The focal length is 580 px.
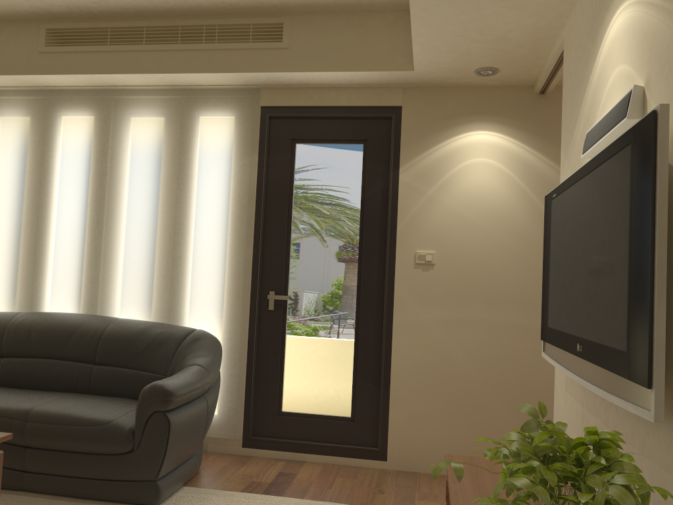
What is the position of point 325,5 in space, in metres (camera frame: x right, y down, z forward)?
(-0.07, -1.59, 3.75)

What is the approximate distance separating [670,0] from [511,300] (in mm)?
2434

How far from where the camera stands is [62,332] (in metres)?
3.87

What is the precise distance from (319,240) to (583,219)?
2.31 metres

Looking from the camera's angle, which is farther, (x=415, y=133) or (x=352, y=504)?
(x=415, y=133)

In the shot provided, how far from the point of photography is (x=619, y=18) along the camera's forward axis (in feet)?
6.88

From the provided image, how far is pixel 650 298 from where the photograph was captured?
54.9 inches

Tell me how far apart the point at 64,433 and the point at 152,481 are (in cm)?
55

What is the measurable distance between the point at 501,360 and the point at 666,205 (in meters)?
2.58

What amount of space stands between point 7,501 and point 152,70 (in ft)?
9.09

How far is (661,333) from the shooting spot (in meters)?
1.37

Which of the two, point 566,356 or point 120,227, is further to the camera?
point 120,227

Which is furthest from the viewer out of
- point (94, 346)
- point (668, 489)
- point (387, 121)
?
point (387, 121)

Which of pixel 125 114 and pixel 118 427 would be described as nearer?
pixel 118 427

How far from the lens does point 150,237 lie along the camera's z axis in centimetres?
424

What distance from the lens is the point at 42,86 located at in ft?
14.4

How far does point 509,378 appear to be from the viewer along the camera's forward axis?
3.81m

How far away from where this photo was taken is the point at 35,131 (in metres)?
4.44

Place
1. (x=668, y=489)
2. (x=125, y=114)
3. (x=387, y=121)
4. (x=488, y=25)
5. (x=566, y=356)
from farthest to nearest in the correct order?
(x=125, y=114), (x=387, y=121), (x=488, y=25), (x=566, y=356), (x=668, y=489)

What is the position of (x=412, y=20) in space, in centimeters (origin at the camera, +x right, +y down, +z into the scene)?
(39, -120, 303)

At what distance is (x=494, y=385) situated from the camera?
3822 mm

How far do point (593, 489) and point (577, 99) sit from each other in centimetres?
197

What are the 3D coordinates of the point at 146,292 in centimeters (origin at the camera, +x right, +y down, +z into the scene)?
(-138, 29, 422)
